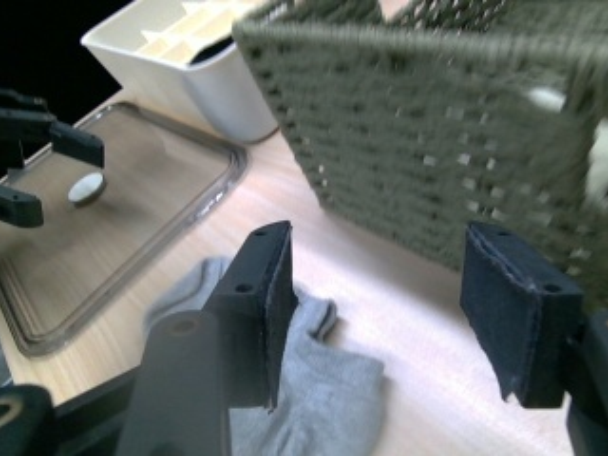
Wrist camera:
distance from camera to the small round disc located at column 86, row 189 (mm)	391
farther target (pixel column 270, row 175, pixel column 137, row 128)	pixel column 137, row 128
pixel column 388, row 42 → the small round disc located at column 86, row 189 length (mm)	348
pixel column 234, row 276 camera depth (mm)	81
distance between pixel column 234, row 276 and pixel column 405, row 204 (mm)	120
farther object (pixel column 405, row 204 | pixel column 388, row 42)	pixel column 405, row 204
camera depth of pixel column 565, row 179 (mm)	111
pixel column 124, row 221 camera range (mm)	342
